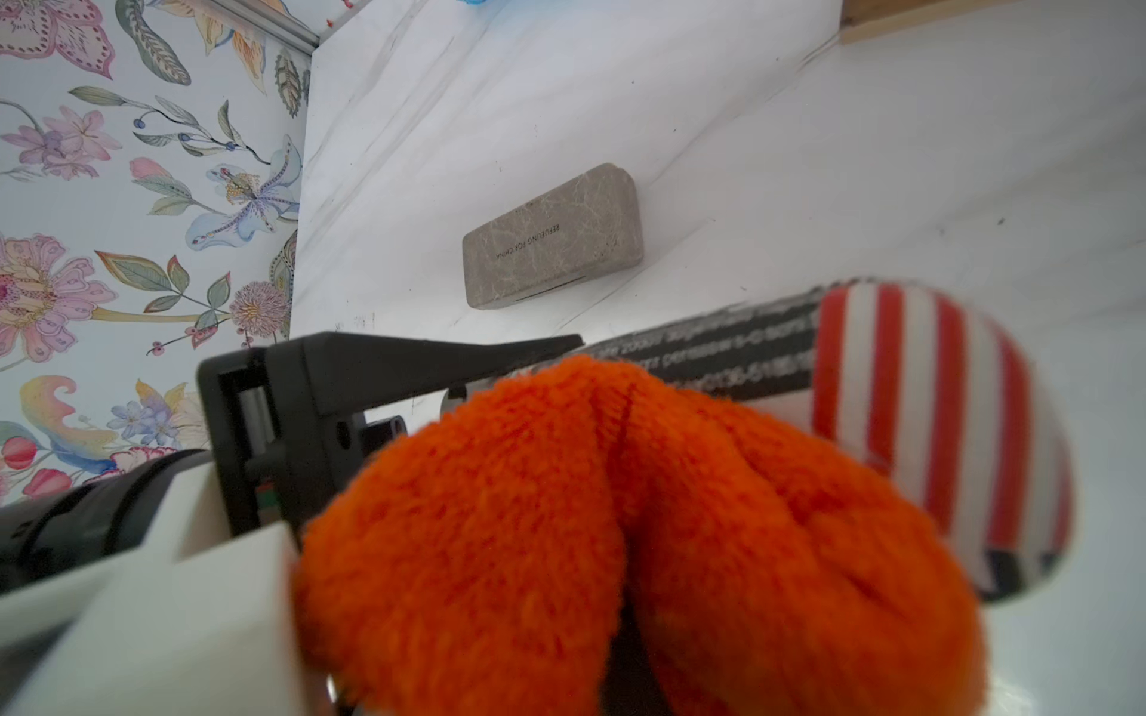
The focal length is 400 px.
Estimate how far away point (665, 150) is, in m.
0.284
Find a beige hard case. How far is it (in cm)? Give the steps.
Pixel: (553, 236)
Edge pixels: (537, 196), (564, 286)
Span in pixels = √((564 − 537)² + (286 − 196)²) = 94 px
True span ≈ 7.0 cm
Depth = focal length × true span / span in pixels = 400 × 7.0 / 94 = 29.8 cm
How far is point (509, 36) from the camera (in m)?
0.385
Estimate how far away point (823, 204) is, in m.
0.226
